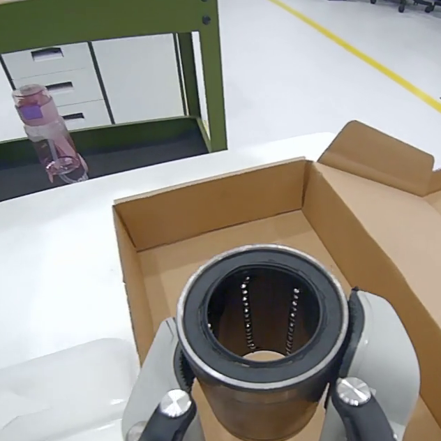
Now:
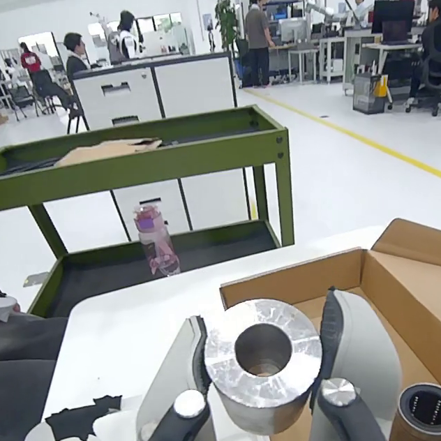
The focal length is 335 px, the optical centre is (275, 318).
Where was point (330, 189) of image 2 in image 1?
[279, 87]
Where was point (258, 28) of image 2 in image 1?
out of view
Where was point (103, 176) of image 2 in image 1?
out of view
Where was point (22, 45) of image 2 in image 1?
out of view
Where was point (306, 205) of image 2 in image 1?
[251, 104]
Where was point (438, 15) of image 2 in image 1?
out of view
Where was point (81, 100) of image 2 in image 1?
out of view
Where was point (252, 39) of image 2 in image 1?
out of view
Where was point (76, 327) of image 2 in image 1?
out of view
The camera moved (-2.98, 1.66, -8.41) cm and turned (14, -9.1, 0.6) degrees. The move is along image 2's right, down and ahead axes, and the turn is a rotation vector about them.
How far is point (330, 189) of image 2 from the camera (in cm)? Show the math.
Same point in image 1: (279, 87)
Lens distortion: too large to triangulate
Estimated depth ≈ 238.6 cm
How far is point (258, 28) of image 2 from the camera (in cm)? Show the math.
Same point in image 1: out of view, so can't triangulate
Estimated depth ≈ 508.6 cm
